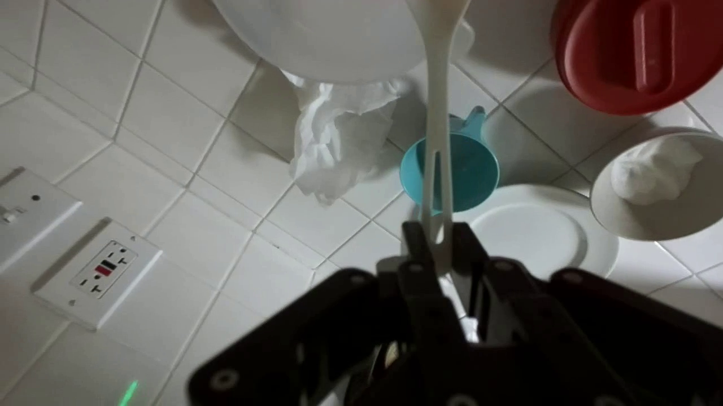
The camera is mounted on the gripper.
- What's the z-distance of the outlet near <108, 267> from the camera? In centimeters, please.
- 46.4 cm
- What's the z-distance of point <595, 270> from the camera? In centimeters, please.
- 51.2 cm
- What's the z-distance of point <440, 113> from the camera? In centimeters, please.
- 16.1 cm
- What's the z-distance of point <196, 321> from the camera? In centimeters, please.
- 49.1 cm
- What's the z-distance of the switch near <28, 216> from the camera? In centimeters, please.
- 45.0 cm
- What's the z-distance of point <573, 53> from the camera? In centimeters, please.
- 32.4 cm
